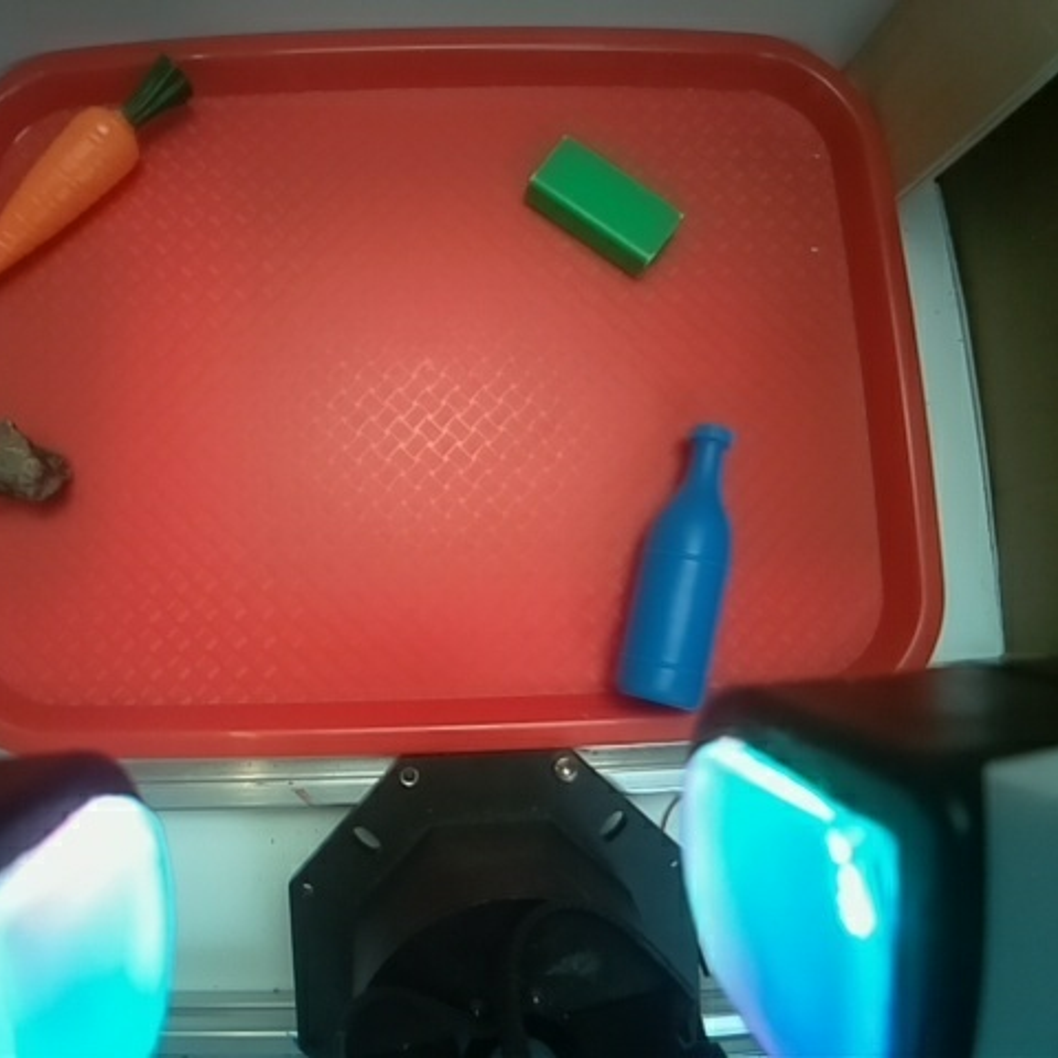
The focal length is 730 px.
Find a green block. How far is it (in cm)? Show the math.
Pixel: (602, 206)
Endpoints: (542, 164), (663, 248)
Apparent span = √((663 - 542)² + (248 - 164)²) = 147 px
Physical span ≈ 6.5 cm
Distance from the camera = focal length × physical span / apparent span = 730 × 6.5 / 147 = 32.3 cm
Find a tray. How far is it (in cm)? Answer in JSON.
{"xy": [424, 719], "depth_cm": 29.1}
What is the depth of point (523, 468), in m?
0.313
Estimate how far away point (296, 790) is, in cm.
30.2
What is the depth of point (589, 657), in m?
0.306
